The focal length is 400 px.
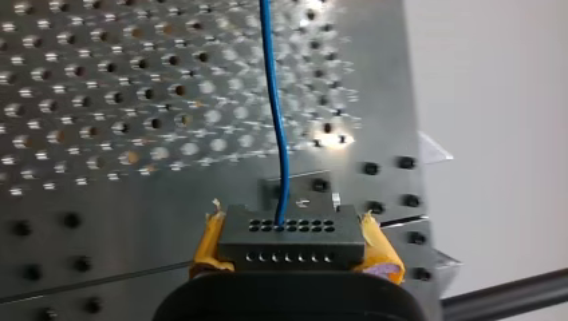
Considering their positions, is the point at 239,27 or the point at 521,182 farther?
the point at 521,182

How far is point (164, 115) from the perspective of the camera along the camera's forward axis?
0.893 feet

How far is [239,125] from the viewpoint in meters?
0.283

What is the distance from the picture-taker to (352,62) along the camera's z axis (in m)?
0.295

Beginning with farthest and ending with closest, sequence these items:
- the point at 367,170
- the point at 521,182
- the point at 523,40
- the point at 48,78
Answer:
the point at 521,182 > the point at 523,40 > the point at 367,170 > the point at 48,78

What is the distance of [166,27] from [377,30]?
5.84 inches

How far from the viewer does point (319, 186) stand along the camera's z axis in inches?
11.60

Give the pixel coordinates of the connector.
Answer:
(291, 226)

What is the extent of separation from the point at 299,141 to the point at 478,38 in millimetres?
179

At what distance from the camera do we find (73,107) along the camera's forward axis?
0.261 meters

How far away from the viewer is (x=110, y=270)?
0.276 meters

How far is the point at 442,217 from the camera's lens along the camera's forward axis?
0.366m

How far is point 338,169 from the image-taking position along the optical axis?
0.300 meters

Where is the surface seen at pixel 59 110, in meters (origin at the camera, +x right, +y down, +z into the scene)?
(-0.145, -0.039, 0.259)

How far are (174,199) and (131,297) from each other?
0.242ft

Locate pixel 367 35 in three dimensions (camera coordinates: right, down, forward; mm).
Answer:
(60, -100, 295)

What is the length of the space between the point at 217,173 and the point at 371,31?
0.152m
